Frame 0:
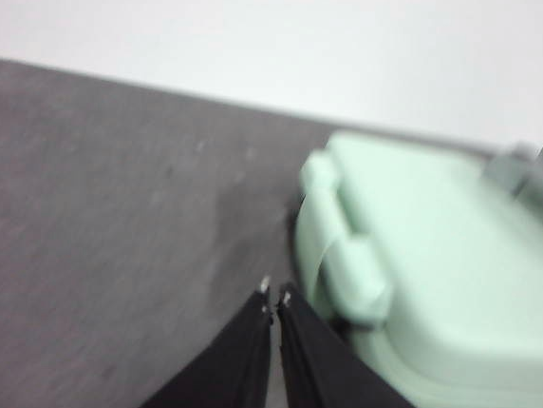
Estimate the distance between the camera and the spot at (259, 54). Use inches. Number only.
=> 26.5
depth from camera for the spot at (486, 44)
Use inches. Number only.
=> 27.6
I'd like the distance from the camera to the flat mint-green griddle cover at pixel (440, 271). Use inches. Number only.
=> 9.9
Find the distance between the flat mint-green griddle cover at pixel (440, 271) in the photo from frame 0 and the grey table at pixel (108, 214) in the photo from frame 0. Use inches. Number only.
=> 10.6
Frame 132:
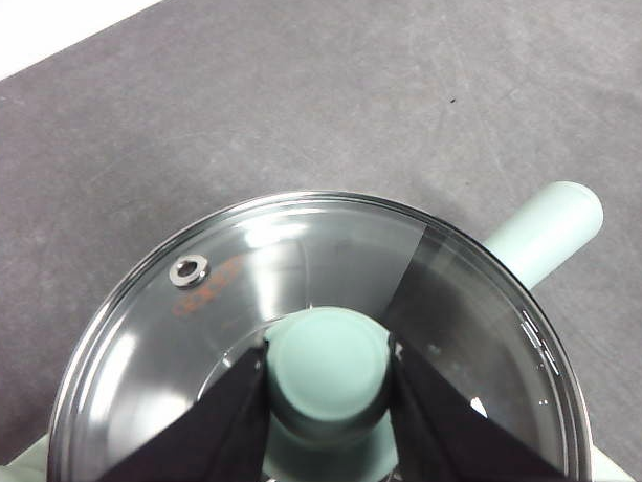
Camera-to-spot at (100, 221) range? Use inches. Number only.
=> 13.6
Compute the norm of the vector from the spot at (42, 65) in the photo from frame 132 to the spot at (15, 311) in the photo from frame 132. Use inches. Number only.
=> 9.3
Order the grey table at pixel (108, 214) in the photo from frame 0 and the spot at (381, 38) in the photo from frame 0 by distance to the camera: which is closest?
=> grey table at pixel (108, 214) in the photo from frame 0
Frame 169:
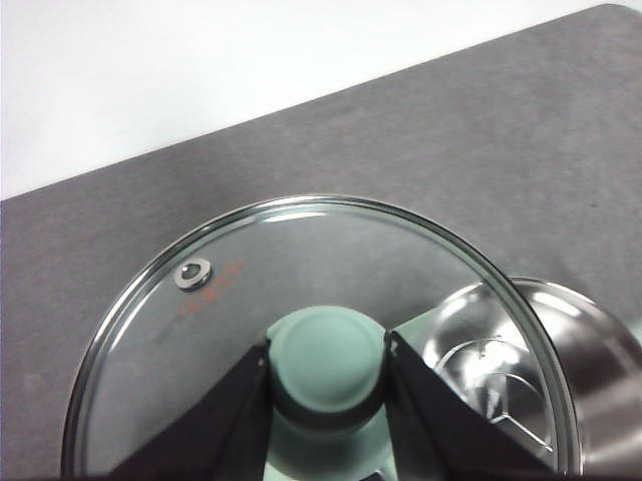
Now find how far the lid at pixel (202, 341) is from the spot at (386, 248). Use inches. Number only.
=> 3.1
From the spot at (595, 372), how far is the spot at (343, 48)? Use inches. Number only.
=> 16.8
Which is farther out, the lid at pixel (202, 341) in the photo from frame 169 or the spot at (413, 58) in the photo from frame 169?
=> spot at (413, 58) in the photo from frame 169
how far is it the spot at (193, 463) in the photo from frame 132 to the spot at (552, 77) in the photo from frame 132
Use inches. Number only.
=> 18.3
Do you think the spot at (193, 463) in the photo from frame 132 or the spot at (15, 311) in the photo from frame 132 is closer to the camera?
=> spot at (193, 463) in the photo from frame 132
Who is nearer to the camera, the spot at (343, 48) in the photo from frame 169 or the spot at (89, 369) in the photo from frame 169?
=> spot at (89, 369) in the photo from frame 169
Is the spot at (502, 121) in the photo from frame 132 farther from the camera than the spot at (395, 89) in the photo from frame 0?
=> No.
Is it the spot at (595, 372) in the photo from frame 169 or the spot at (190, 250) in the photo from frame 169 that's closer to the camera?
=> spot at (190, 250) in the photo from frame 169
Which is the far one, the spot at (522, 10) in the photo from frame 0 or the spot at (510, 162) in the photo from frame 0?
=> spot at (522, 10) in the photo from frame 0
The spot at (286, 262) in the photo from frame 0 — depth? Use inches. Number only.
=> 14.6
